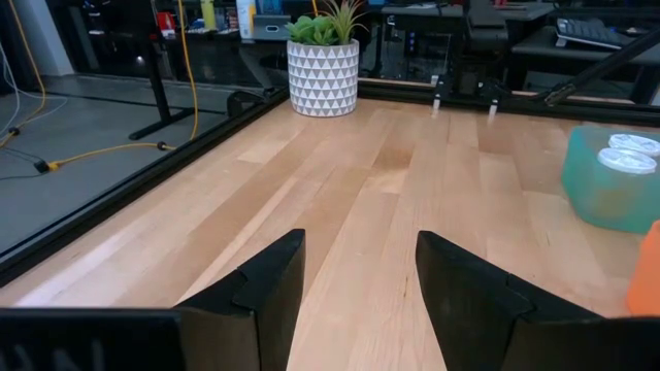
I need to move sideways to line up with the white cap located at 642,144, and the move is 32.5 centimetres right.
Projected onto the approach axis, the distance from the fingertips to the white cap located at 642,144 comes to 25.8 centimetres.
